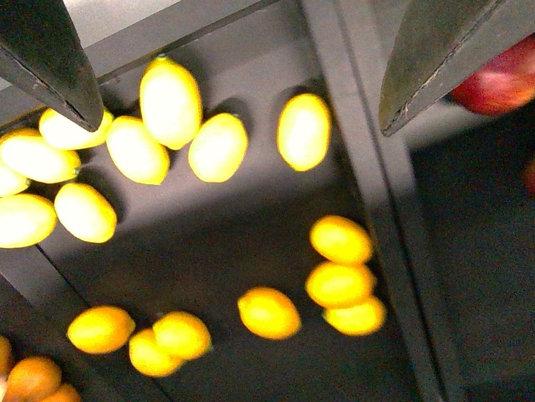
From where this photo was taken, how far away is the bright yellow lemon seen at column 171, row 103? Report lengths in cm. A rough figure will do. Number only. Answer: 31
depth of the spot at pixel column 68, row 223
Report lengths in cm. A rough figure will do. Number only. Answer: 40
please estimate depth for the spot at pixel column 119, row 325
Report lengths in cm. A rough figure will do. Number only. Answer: 50
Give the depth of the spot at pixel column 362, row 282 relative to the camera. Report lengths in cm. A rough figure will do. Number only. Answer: 42
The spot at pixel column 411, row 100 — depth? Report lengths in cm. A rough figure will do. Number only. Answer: 8
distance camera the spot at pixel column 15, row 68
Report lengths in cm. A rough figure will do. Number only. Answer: 7
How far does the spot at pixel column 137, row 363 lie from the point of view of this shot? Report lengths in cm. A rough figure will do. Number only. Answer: 52
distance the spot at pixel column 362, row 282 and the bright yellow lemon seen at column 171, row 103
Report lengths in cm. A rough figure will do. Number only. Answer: 31
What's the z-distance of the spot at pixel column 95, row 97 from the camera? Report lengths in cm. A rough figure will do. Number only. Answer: 10
